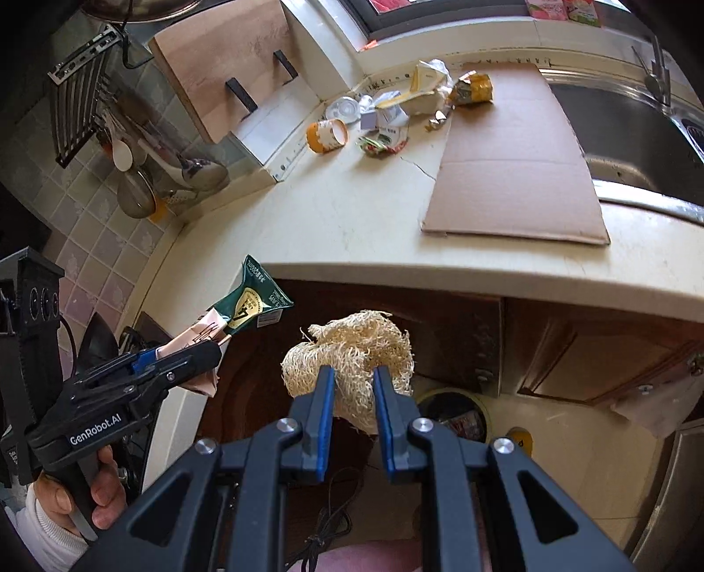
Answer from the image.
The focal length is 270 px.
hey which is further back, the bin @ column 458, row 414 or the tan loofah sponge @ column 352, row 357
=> the bin
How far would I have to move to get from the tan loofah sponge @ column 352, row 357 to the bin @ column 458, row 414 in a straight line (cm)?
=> 75.3 centimeters
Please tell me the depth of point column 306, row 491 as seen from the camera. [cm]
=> 57.0 centimeters
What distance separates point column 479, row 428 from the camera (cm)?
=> 65.7 centimeters
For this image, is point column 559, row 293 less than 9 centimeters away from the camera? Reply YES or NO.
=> NO
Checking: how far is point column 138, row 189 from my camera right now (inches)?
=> 17.6 inches
